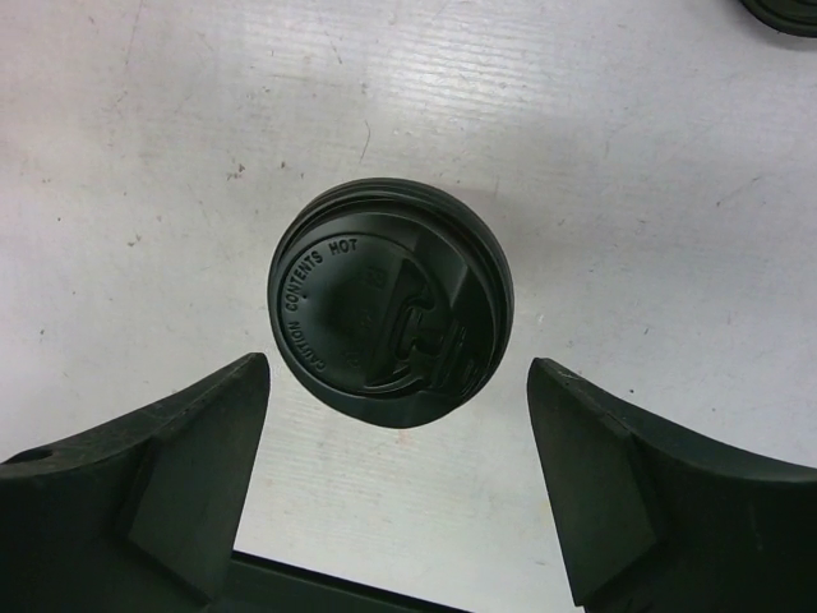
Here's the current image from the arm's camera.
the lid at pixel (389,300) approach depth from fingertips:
0.022 m
